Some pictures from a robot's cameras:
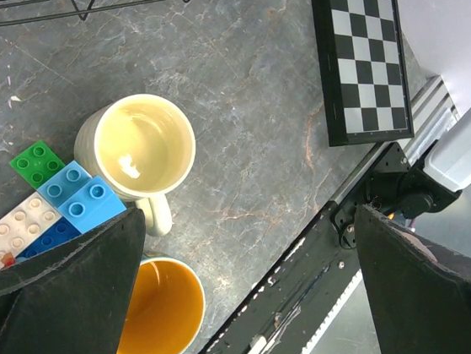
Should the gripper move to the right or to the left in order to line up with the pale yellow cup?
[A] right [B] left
B
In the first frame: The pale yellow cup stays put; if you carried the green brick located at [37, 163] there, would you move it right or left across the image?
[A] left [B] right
B
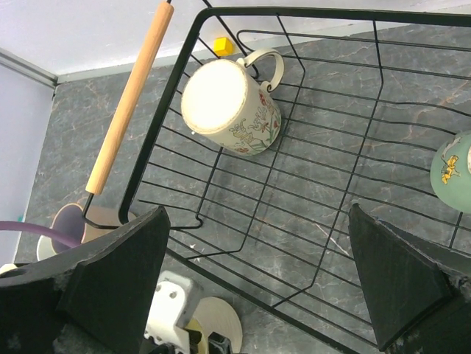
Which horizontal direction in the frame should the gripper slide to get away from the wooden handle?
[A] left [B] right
B
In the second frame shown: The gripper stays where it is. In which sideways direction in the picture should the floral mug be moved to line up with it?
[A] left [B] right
B
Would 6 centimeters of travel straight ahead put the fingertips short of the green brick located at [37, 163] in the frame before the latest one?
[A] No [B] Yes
B
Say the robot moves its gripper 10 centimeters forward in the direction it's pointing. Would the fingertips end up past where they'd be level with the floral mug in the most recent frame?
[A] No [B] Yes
A
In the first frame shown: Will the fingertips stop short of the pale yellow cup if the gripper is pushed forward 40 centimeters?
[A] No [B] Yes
A
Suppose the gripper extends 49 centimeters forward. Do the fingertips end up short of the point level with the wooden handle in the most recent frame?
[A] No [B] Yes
A
